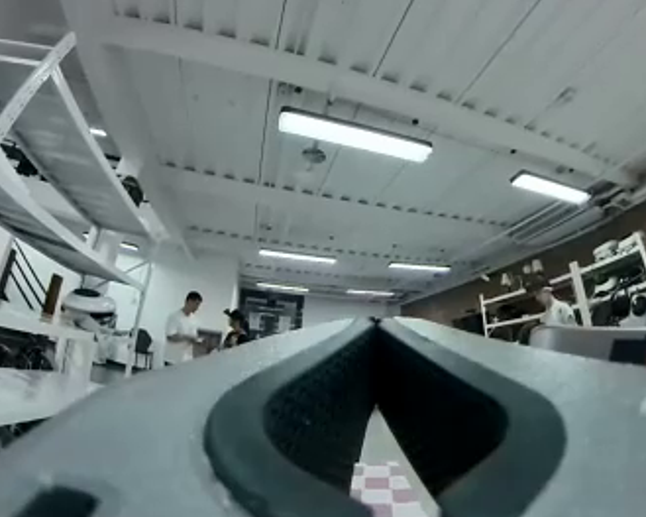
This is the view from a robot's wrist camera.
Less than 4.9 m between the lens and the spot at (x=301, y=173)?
Yes

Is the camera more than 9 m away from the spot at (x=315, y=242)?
No

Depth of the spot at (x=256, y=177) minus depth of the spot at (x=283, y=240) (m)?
-1.72 m

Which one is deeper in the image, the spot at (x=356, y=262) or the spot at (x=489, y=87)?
The spot at (x=356, y=262)

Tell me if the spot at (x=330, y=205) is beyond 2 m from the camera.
Yes

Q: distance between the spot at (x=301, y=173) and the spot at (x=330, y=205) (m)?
0.99 m

